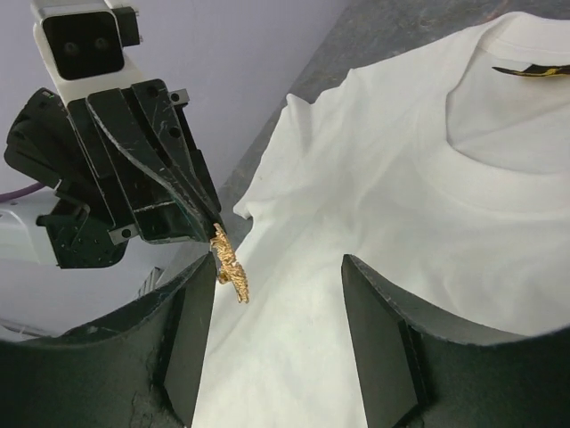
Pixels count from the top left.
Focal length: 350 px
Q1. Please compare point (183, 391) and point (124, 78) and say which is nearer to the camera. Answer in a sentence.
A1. Point (183, 391) is nearer.

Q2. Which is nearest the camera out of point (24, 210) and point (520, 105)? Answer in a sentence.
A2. Point (520, 105) sits closer.

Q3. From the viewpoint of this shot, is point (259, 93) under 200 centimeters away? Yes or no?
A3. yes

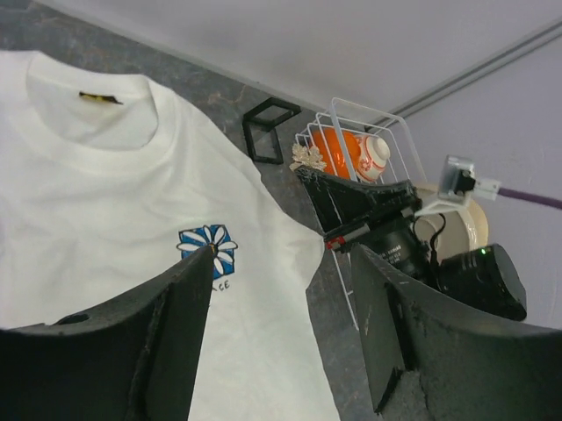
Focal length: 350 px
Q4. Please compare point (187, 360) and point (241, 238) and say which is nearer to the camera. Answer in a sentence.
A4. Point (187, 360) is nearer.

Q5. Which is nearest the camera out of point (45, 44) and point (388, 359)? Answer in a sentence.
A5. Point (388, 359) sits closer.

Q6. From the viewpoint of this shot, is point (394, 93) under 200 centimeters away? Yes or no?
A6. yes

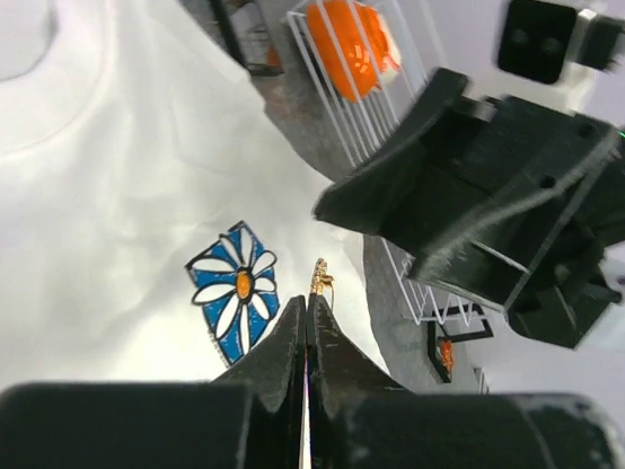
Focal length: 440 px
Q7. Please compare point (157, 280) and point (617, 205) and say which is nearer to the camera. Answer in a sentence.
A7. Point (157, 280) is nearer.

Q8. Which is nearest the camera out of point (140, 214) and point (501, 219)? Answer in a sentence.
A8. Point (501, 219) sits closer.

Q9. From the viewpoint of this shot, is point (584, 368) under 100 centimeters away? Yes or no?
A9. yes

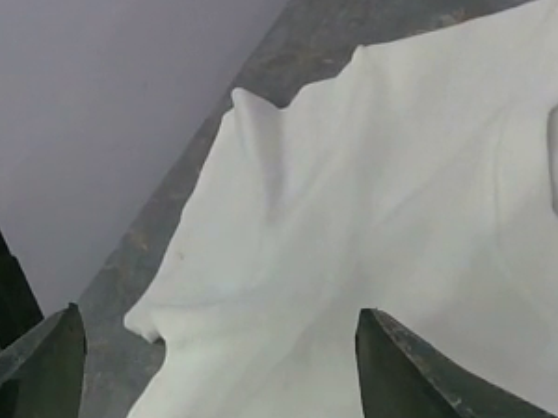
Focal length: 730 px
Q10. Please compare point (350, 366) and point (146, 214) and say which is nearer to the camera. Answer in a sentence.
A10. Point (350, 366) is nearer.

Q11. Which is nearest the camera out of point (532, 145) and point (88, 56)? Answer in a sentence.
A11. Point (532, 145) sits closer.

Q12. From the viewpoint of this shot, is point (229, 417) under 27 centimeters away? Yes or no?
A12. no

